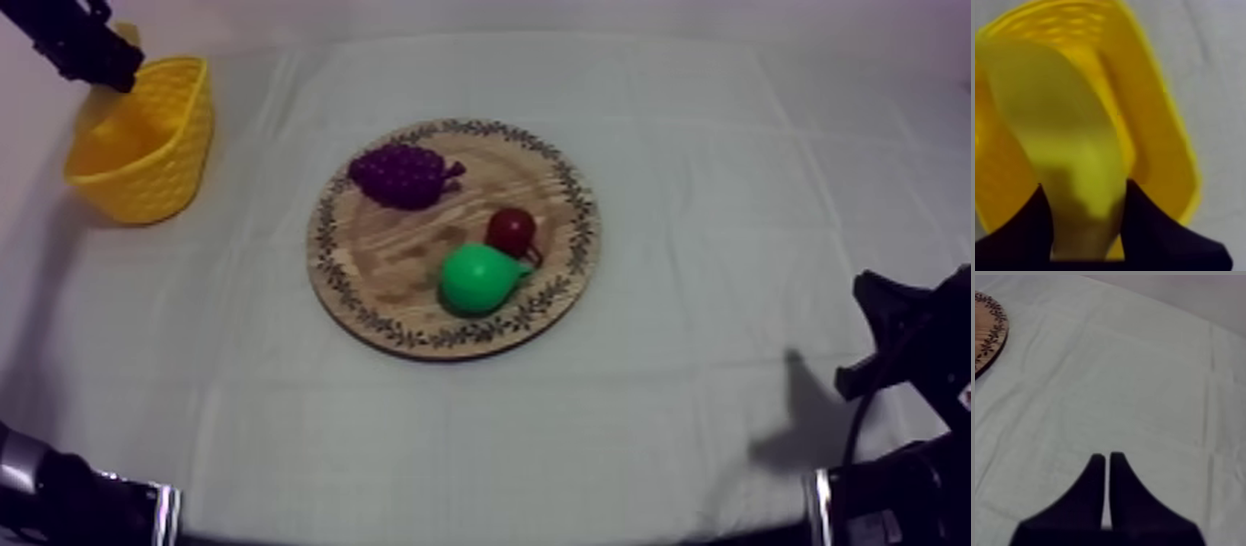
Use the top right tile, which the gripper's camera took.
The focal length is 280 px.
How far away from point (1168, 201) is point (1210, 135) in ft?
0.40

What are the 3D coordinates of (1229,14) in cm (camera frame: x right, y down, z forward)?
(15.4, -15.2, 30.5)

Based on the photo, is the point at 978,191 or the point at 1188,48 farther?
the point at 1188,48

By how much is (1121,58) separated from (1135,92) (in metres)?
0.04

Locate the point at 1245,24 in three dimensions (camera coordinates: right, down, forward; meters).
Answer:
(0.174, -0.139, 0.304)

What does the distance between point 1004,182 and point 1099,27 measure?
0.19m

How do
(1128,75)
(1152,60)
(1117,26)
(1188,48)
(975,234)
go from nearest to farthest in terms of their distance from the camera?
1. (1152,60)
2. (1117,26)
3. (1128,75)
4. (1188,48)
5. (975,234)

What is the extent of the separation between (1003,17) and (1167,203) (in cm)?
21.8

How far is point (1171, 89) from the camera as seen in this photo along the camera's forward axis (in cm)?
32.0

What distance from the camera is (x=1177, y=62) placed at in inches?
12.47

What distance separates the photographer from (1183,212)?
0.21 meters

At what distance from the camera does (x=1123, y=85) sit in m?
0.31

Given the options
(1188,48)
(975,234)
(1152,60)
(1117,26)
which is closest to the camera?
(1152,60)

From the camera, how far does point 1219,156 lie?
0.32 meters

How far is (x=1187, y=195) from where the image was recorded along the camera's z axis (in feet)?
0.69

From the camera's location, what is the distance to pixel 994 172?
0.27 meters

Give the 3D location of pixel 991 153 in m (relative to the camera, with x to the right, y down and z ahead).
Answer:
(-0.125, 0.019, 0.275)

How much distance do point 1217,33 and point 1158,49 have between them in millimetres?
79

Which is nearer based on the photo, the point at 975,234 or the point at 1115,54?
the point at 1115,54

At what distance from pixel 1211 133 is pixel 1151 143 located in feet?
0.27

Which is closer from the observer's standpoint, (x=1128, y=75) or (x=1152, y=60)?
(x=1152, y=60)

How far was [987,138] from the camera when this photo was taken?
10.92 inches

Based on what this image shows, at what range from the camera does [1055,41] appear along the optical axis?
0.29 m
